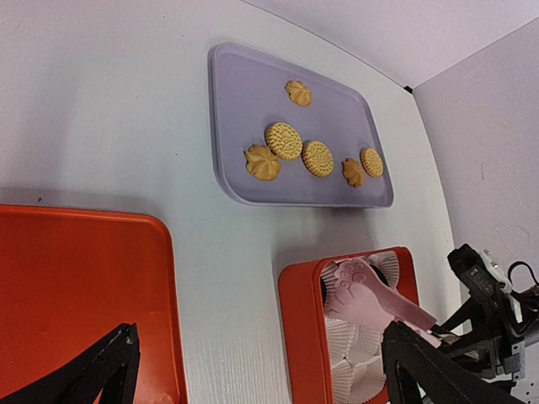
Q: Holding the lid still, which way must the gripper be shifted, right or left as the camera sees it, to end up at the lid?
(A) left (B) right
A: A
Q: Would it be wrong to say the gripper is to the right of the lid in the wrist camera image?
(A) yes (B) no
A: B
